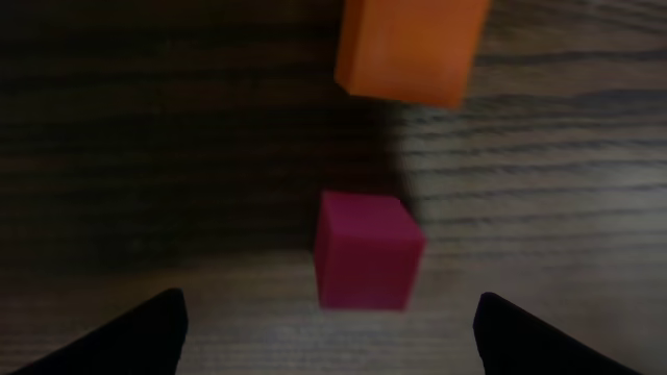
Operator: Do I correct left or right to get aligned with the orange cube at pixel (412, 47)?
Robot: right
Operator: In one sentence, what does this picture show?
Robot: It shows a magenta block and an orange block on a dimly lit, wood-grained surface, seen from above between two dark gripper fingers.
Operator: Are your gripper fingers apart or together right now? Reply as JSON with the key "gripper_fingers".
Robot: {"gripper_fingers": "apart"}
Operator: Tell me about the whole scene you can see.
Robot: Two blocks, one magenta and one orange, sit on a dark surface with a wood-grain look, and the orange one is cut off by the top edge of the view. The tips of two dark gripper fingers show at the bottom corners. The lighting is dim, with the left side mostly in shadow.
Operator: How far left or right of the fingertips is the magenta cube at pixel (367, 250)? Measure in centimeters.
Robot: right 1.0
